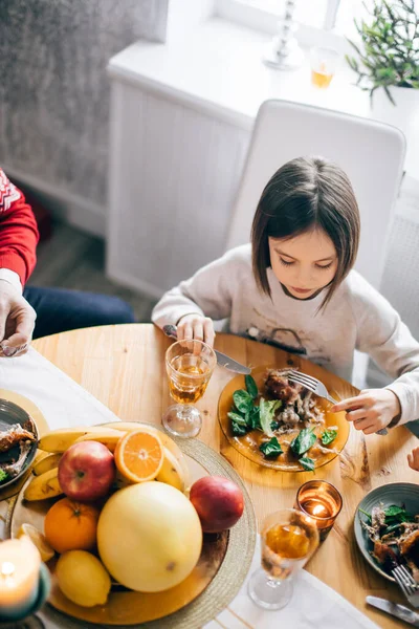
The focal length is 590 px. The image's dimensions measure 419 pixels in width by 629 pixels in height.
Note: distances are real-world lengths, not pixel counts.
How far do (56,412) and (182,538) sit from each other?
0.42 m

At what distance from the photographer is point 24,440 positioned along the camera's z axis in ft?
3.40

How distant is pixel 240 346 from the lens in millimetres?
1334

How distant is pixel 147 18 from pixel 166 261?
847 millimetres

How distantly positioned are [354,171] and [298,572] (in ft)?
3.22

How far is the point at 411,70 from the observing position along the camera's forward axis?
161 centimetres

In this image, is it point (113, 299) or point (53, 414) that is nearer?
point (53, 414)

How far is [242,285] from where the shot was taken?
4.81ft

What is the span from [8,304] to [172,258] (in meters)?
1.09

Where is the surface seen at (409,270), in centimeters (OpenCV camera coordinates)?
(62, -14, 186)

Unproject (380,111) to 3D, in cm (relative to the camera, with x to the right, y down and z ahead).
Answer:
(49, -58, 169)

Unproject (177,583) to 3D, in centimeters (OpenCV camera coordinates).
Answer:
(-4, 37, 82)

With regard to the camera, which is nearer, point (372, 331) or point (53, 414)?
point (53, 414)

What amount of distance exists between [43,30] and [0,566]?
2026mm

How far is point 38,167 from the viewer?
2.62 meters

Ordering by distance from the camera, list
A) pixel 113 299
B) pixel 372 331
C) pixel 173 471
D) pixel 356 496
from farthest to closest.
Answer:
pixel 113 299, pixel 372 331, pixel 356 496, pixel 173 471

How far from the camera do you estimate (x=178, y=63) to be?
1.92 metres

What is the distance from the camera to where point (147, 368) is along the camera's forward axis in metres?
1.24

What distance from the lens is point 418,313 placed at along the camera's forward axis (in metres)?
1.91

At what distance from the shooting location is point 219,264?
1.46 metres

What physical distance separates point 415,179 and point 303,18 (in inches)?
32.9

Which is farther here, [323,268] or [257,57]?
[257,57]

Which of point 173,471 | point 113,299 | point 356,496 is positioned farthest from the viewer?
point 113,299
